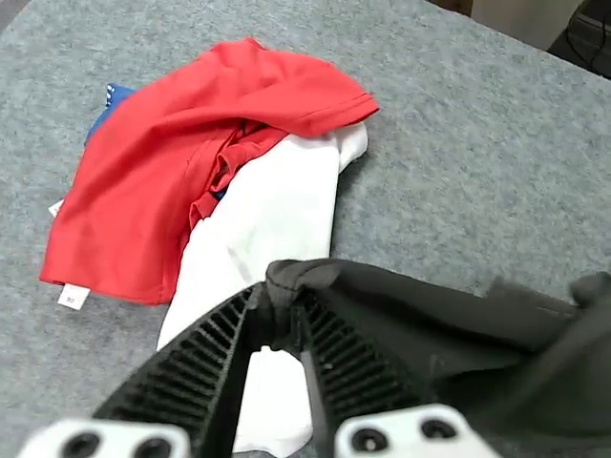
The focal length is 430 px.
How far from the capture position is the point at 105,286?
307 mm

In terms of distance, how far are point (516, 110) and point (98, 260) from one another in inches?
14.65

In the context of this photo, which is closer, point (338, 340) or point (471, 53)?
point (338, 340)

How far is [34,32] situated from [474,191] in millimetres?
452

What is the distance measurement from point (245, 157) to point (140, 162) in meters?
0.080

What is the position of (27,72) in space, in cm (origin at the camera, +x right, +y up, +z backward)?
(-26.0, 14.6, -42.3)

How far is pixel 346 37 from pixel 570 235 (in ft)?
0.873

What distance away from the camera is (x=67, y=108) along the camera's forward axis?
409mm

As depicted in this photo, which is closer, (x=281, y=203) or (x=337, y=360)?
(x=337, y=360)

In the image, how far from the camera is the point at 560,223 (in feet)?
1.168

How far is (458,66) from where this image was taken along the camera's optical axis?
408mm

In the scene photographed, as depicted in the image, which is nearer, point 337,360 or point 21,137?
point 337,360

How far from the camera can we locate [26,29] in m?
0.440

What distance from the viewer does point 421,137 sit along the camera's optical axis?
38.9 centimetres

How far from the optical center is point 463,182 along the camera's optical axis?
37.3 cm

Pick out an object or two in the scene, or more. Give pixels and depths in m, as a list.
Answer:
- red shirt (182, 162): 0.330 m
- white shirt (268, 219): 0.328 m

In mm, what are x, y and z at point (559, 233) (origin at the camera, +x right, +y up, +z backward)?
(215, -8, -353)

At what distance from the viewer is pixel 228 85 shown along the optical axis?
0.356 meters
